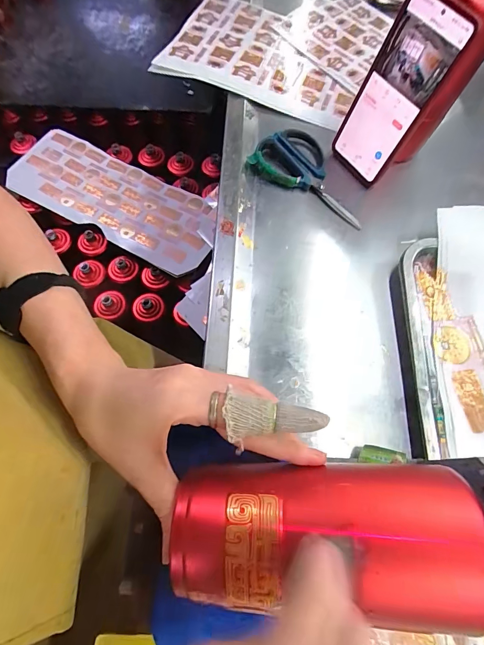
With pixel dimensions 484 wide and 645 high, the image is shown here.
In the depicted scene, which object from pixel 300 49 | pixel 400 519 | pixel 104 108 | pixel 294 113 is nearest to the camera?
pixel 400 519

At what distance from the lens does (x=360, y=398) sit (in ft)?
1.121

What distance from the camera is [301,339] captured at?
14.24 inches

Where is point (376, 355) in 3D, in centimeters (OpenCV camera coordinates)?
(13.8, 3.5, 36.3)

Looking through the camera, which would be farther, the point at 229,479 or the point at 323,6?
the point at 323,6

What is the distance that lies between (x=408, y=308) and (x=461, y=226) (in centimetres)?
12.6

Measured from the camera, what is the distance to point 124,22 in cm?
121.0

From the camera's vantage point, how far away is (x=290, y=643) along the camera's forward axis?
111 millimetres

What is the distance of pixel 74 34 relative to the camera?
1153 millimetres

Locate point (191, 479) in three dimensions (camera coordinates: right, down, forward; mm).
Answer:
(-33, 101, 217)

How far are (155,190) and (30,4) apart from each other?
2.860ft

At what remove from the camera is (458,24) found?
33.7 centimetres

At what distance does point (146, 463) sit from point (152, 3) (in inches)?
60.38

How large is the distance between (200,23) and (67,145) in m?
0.612

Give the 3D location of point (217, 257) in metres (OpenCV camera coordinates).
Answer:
(-0.028, -0.070, 0.390)

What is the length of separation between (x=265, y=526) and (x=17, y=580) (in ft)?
0.393

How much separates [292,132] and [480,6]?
0.679 ft

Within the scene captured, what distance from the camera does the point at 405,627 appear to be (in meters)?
0.174

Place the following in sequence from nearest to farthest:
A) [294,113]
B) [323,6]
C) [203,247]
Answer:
[294,113] < [323,6] < [203,247]

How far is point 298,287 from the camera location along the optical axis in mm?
388

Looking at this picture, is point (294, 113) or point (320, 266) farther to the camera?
point (294, 113)

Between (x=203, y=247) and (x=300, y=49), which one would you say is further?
(x=203, y=247)

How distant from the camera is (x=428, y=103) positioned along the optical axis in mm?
382
